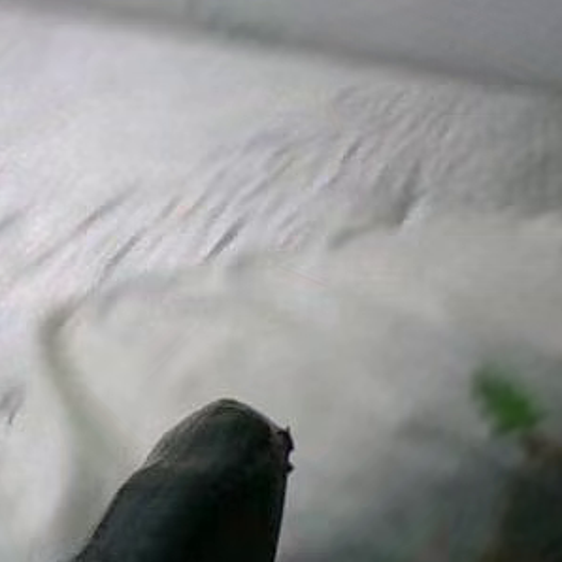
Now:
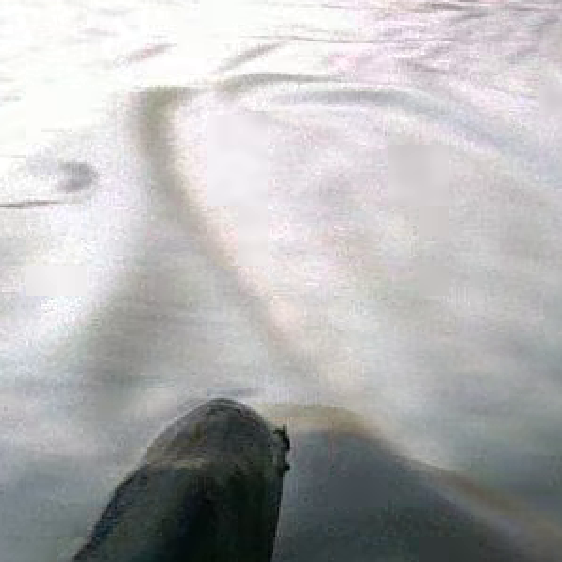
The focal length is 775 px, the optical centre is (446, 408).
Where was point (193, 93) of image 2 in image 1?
[73, 308]
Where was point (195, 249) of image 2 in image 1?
[102, 447]
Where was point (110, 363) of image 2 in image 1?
[68, 534]
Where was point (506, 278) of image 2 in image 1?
[305, 428]
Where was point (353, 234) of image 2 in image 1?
hidden
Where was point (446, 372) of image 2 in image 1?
hidden
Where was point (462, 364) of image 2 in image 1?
hidden
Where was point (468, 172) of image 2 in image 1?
[276, 355]
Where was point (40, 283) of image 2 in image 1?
[13, 490]
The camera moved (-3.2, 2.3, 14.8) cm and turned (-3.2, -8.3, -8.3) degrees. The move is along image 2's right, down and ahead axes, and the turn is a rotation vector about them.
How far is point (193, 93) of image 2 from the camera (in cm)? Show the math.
Match in image 1: (73, 308)
Lens distortion: small
Corrected for the turn = (73, 308) rotated by (3.2, 8.3, 8.3) degrees = (220, 228)
Parallax in y = 228 - 93 = 135 px
Pixels from centre = 228 - 408 = -180 px
Depth = (focal length * move down - pixels from centre * move ahead) / parallax = (775 * 2.3 - (-180) * 14.8) / 135 = (1782.5 - (-2664)) / 135 = 4446.5 / 135 = 32.9 cm
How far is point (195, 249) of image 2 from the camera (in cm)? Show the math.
Match in image 1: (102, 447)
Lens distortion: small
Corrected for the turn = (102, 447) rotated by (3.2, 8.3, 8.3) degrees = (230, 363)
Parallax in y = 363 - 249 = 114 px
Pixels from centre = 363 - 408 = -45 px
Depth = (focal length * move down - pixels from centre * move ahead) / parallax = (775 * 2.3 - (-45) * 14.8) / 114 = (1782.5 - (-666)) / 114 = 2448.5 / 114 = 21.5 cm
